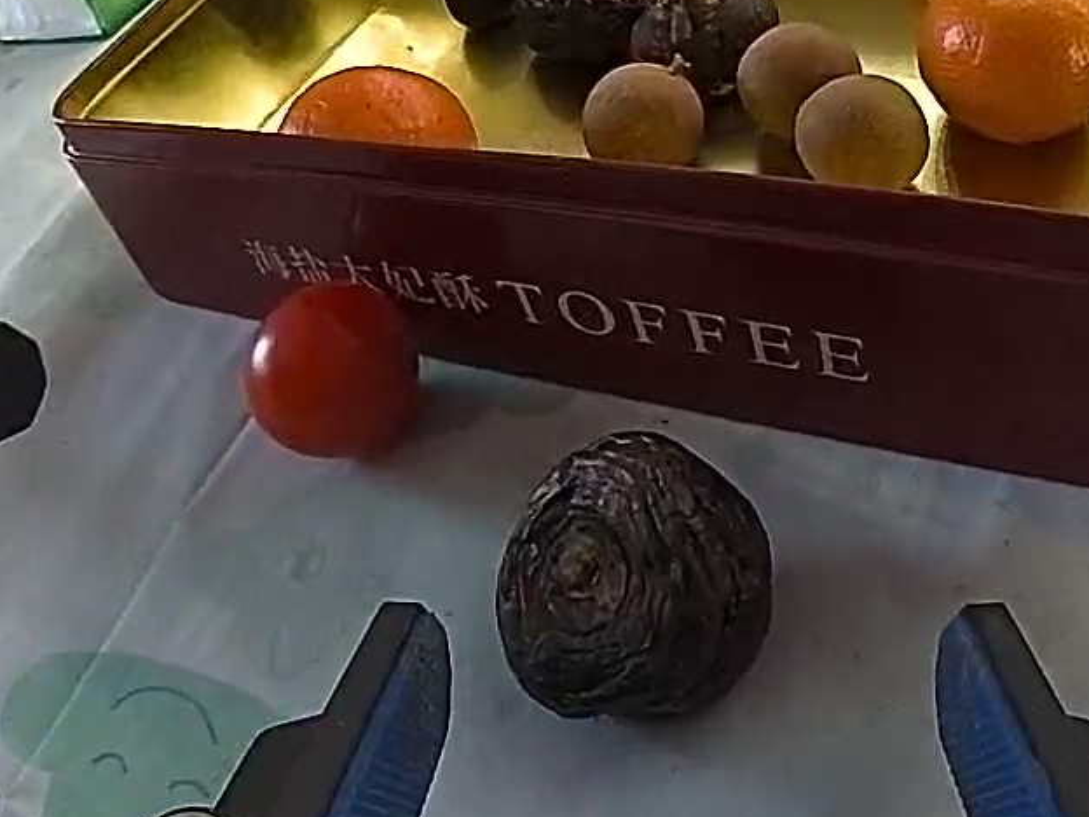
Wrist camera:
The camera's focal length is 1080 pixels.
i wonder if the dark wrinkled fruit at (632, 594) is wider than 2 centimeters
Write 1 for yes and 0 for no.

1

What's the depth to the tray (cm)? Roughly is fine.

approximately 13 centimeters

